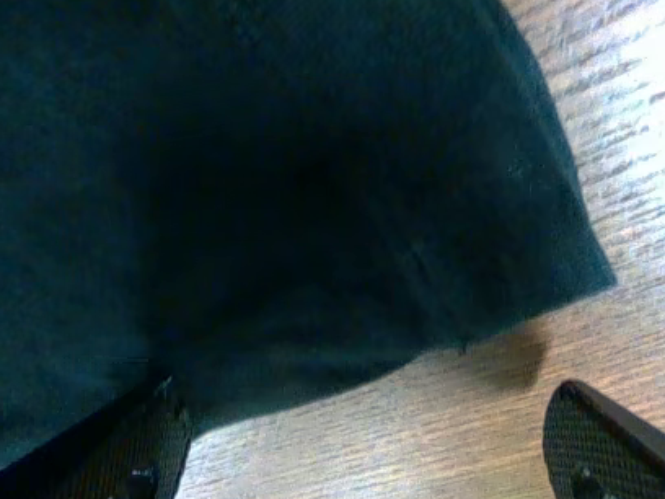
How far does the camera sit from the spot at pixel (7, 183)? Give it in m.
0.082 metres
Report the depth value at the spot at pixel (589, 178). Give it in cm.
7.3 centimetres
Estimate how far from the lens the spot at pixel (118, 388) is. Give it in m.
0.106 metres
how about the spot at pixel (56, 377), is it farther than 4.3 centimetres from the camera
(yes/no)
yes
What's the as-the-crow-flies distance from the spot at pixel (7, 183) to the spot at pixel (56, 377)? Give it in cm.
4.2 centimetres
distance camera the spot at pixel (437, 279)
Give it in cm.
8.3 centimetres
